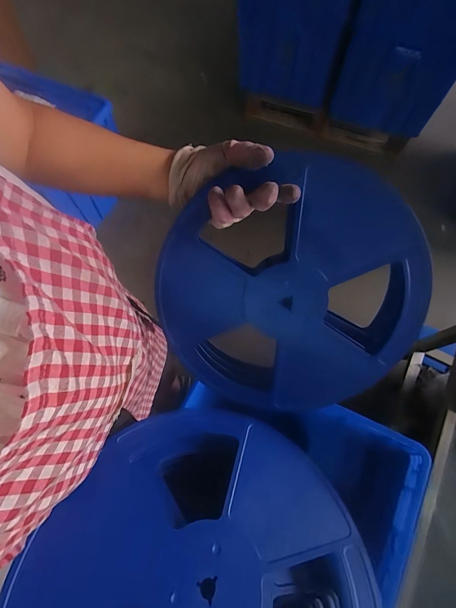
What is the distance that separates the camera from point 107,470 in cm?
31.5

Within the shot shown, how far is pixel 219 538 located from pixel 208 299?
0.25 meters

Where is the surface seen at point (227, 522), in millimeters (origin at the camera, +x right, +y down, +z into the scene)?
(-1, 219, 304)

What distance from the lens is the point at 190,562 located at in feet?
0.92

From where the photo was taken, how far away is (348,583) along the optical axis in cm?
29.5

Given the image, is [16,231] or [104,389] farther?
[104,389]

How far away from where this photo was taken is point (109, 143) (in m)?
0.36

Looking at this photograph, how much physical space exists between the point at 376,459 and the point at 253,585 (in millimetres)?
654

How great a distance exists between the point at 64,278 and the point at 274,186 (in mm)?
196

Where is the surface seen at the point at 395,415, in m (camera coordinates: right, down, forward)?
(0.579, 0.385, 1.048)

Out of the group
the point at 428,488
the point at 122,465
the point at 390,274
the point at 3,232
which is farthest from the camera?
the point at 428,488

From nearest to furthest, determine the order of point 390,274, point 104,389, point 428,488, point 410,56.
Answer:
1. point 104,389
2. point 390,274
3. point 428,488
4. point 410,56

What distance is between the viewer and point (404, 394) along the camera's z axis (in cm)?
108.9

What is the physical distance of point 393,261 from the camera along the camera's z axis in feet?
1.13

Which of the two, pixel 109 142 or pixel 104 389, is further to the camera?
pixel 109 142

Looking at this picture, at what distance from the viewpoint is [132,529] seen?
0.29m

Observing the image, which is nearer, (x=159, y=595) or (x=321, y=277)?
(x=159, y=595)

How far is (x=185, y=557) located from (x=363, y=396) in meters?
1.11

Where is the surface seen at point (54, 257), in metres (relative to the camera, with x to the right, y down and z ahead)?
(-0.120, -0.032, 0.209)

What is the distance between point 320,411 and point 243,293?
0.53 metres

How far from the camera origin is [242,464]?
13.35 inches

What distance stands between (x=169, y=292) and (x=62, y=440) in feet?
0.70

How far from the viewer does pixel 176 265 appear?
0.38 metres
